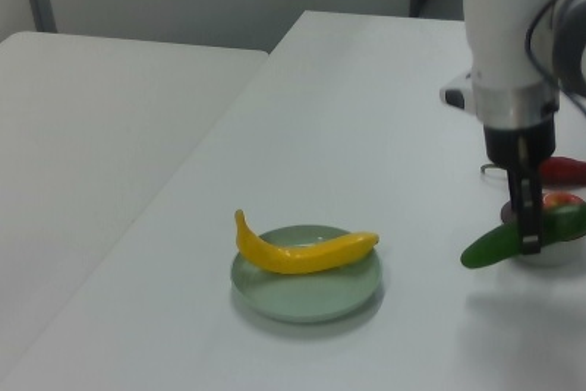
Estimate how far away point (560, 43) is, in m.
0.816
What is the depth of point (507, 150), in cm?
97.1
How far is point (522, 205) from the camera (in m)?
0.974
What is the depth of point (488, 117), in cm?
95.4
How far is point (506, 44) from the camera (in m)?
0.889
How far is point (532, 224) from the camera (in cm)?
101.2
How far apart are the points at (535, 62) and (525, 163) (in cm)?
11.8
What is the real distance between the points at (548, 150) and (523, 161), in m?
0.030
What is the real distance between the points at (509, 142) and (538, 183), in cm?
7.4
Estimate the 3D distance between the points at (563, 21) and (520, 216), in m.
0.235
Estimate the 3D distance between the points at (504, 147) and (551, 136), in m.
0.052
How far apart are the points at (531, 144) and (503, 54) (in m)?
0.113
